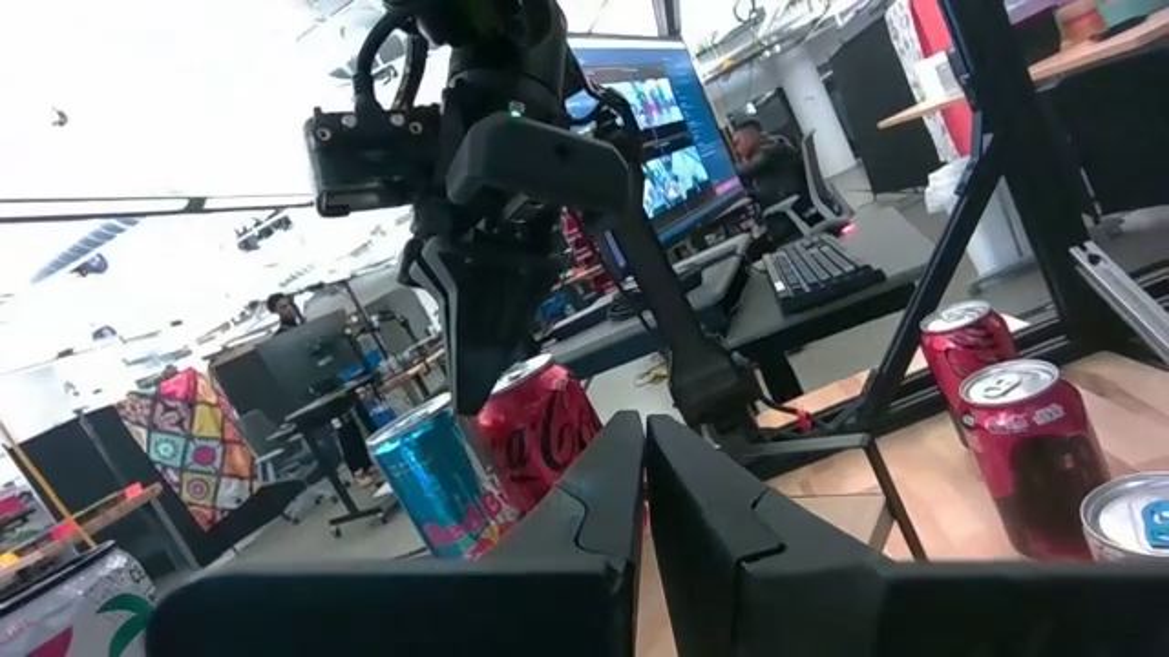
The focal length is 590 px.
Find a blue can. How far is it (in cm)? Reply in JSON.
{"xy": [431, 458], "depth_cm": 28.2}
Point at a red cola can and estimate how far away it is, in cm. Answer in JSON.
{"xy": [968, 344], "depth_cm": 47.4}
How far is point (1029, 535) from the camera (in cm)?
37.4
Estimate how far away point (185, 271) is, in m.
4.66
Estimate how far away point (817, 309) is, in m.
0.91
